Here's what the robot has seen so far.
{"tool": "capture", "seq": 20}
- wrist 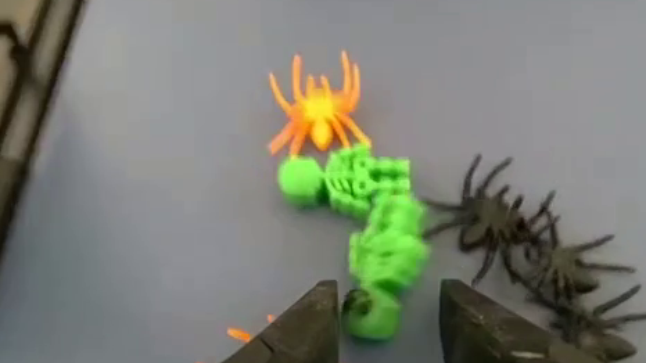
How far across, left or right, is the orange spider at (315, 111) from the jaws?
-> left by 0.8 in
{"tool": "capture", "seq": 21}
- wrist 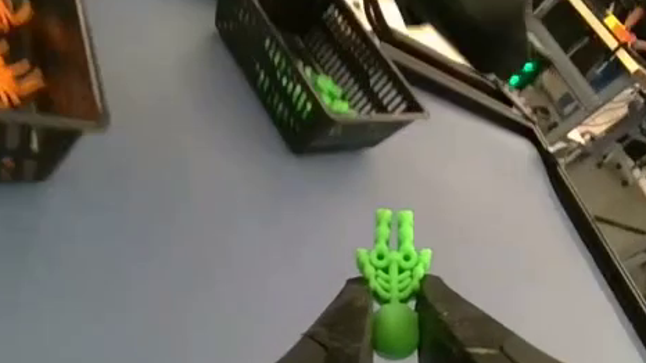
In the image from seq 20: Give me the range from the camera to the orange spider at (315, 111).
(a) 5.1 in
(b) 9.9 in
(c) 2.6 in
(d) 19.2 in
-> (a) 5.1 in
